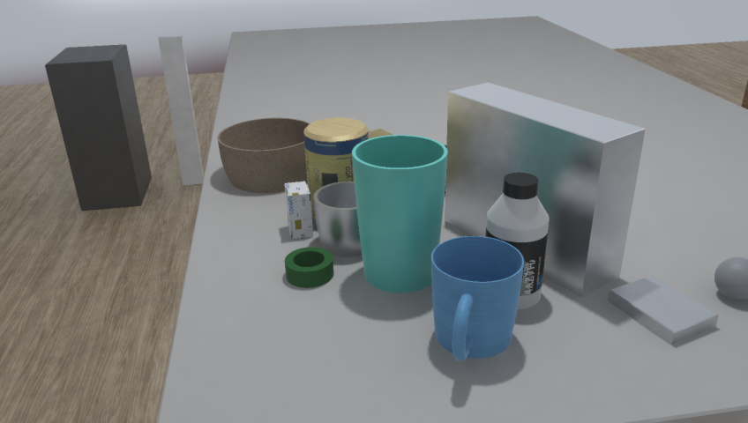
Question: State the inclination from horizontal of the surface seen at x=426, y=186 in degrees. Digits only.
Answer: 88

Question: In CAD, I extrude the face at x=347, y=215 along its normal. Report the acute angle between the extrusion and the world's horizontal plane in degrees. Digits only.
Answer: 0

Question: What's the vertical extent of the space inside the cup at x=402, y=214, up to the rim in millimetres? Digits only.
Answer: 131

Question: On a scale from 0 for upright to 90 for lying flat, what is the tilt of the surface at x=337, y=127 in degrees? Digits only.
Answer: 90

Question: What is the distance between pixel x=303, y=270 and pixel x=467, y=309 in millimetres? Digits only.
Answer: 202

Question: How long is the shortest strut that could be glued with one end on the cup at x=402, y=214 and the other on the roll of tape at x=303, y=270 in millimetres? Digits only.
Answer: 30

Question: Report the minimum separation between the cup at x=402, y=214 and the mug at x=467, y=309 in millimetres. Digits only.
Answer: 40

